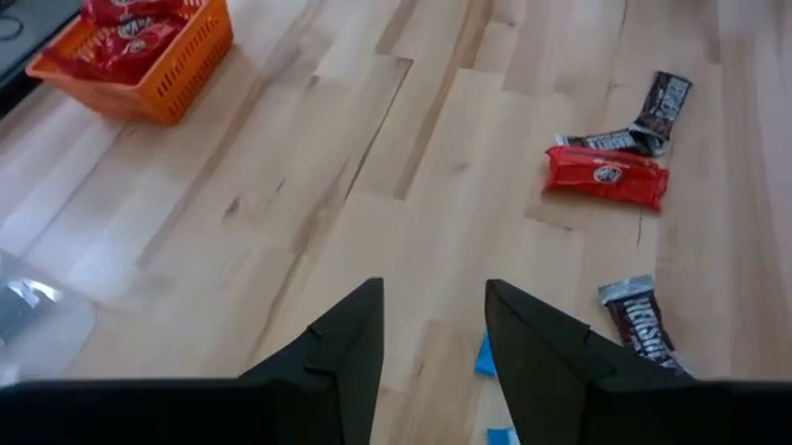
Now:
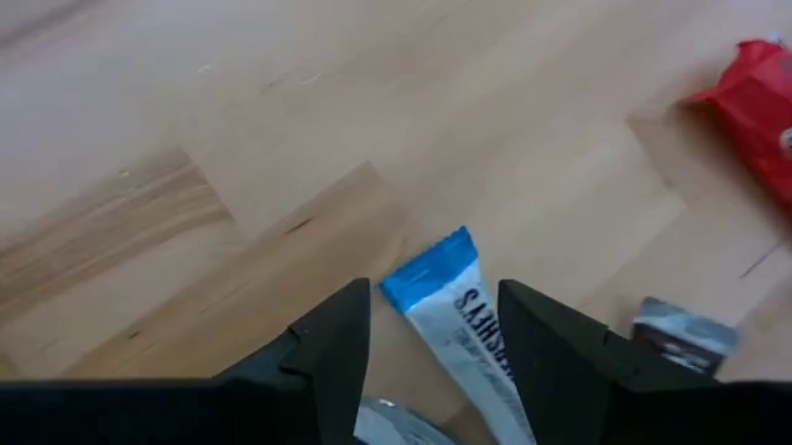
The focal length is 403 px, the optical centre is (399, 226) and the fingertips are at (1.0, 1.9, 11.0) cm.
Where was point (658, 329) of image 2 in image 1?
[616, 299]
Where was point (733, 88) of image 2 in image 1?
[557, 173]
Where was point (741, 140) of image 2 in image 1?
[582, 189]
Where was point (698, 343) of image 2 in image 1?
[638, 292]
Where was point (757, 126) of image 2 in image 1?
[582, 181]
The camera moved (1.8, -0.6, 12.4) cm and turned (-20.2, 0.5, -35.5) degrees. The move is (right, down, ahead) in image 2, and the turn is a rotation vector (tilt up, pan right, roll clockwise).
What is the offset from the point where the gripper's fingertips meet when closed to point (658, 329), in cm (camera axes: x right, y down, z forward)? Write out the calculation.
Same point in image 1: (616, 299)
Lens distortion: small
With the camera's turn undone = (616, 299) rotated by (20.2, -0.5, 35.5) degrees = (564, 270)
Shift in x = 564 − 658 = -94 px
Pixels from centre = 564 − 399 = 165 px
Depth = (focal length × move right − pixels from centre × move ahead) / shift = (403 × 1.8 − 165 × 12.4) / (-94) = (725.4 − 2046) / (-94) = -1320.6 / (-94) = 14.0 cm
Right of the camera = (x − centre x) × depth / focal length = (658 − 399) × 14.0 / 403 = 9.0 cm
Down from the camera = (y − centre y) × depth / focal length = (329 − 226) × 14.0 / 403 = 3.6 cm
Offset = (right, down, depth) − fingertips = (9.0, 3.6, 14.0) − (1.0, 1.9, 11.0) = (8.0, 1.7, 3.0) cm
Between the fingers? no
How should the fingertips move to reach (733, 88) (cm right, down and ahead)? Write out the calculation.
Same point in image 1: (557, 173)
Lens distortion: small
With the camera's turn undone = (557, 173) rotated by (20.2, -0.5, 35.5) degrees = (609, 139)
Shift in x = 609 − 733 = -124 px
Pixels from centre = 609 − 399 = 210 px
Depth = (focal length × move right − pixels from centre × move ahead) / shift = (403 × 1.8 − 210 × 12.4) / (-124) = (725.4 − 2604) / (-124) = -1878.6 / (-124) = 15.1 cm
Right of the camera ≈ 12.7 cm
Down from the camera ≈ -5.3 cm
Offset = (right, down, depth) − fingertips = (12.7, -5.3, 15.1) − (1.0, 1.9, 11.0) = (11.7, -7.2, 4.1) cm
Between the fingers? no
